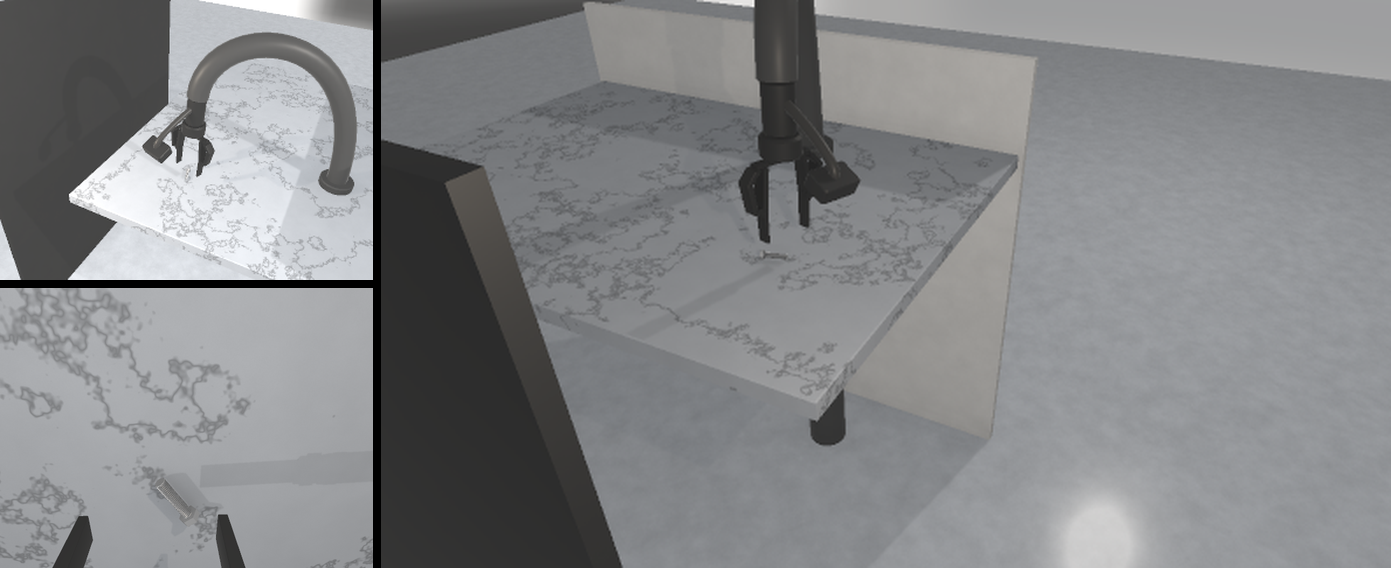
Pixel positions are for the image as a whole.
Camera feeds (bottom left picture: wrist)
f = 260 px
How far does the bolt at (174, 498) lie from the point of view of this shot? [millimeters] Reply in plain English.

The distance between the lens and the bolt at (174, 498) is 170 millimeters.

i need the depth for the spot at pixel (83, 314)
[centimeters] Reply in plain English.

The z-distance from the camera to the spot at pixel (83, 314) is 12.9 centimeters.

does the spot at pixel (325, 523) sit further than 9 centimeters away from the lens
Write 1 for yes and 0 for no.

1

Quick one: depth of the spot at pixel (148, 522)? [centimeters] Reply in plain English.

The depth of the spot at pixel (148, 522) is 18.8 centimeters.

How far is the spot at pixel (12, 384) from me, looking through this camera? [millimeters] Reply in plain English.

From the lens, the spot at pixel (12, 384) is about 138 millimeters away.

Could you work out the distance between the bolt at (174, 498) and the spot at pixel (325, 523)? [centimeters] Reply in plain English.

Between the bolt at (174, 498) and the spot at pixel (325, 523), the distance is 12.6 centimeters.

